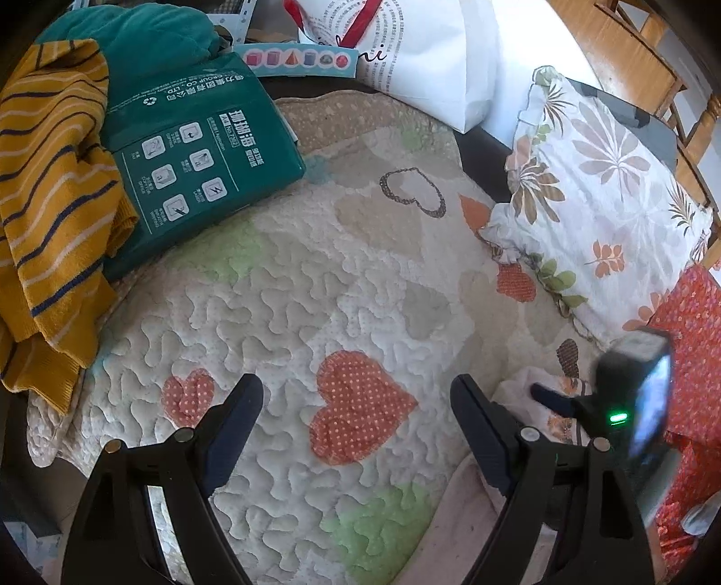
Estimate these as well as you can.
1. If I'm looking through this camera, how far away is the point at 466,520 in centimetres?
Approx. 17.4 centimeters.
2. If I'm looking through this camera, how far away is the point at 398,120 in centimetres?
Approx. 43.5 centimeters.
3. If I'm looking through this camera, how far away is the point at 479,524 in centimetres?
Approx. 17.1 centimeters.
